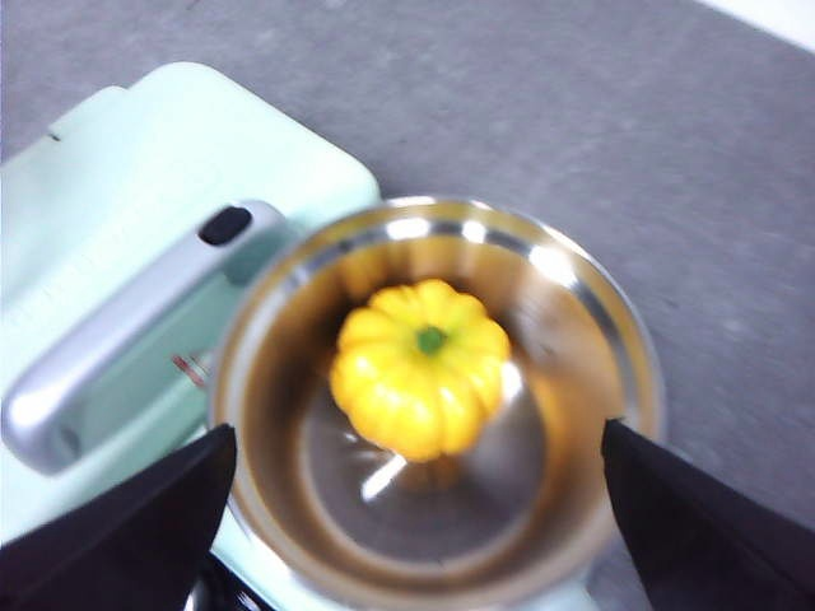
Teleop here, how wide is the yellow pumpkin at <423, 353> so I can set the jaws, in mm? It measures about 75mm.
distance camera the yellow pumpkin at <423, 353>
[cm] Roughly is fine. It's 24cm away.
